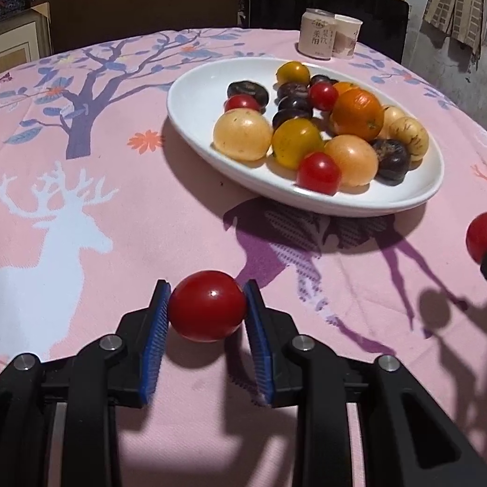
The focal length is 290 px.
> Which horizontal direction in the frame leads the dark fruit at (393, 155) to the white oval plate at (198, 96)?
left
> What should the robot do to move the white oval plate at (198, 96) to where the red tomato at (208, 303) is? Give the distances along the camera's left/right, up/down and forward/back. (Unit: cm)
right 0.8, down 14.6, back 15.2
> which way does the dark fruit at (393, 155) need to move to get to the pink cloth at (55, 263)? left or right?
left
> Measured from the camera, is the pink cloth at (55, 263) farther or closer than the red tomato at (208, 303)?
farther
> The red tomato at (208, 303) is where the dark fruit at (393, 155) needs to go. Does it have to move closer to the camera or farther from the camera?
closer
